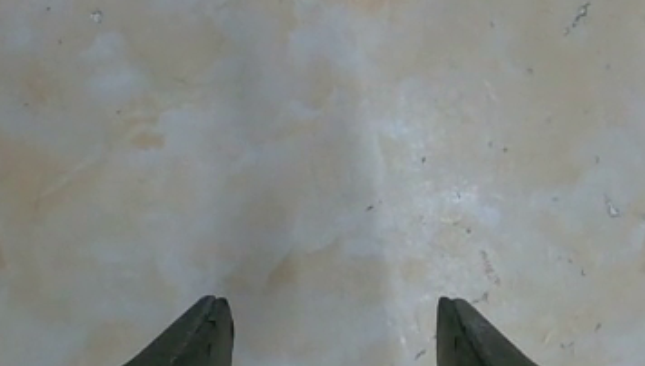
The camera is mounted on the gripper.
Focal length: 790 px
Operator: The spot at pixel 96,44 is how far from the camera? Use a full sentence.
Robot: From where the picture was taken, the spot at pixel 96,44 is about 17.9 centimetres away.
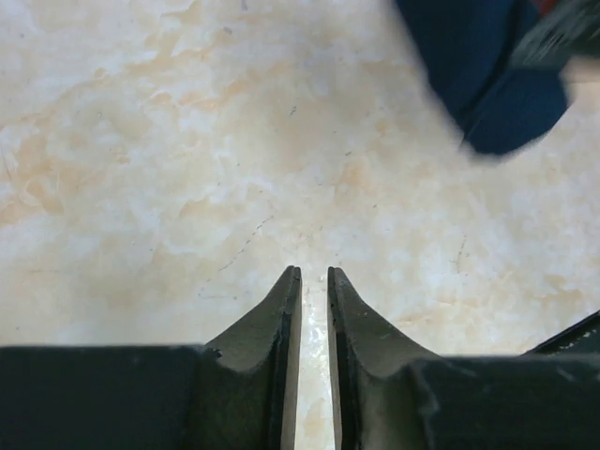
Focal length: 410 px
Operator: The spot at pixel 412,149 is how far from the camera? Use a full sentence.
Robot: From where the picture was taken, the spot at pixel 412,149 is about 31.7 centimetres away.
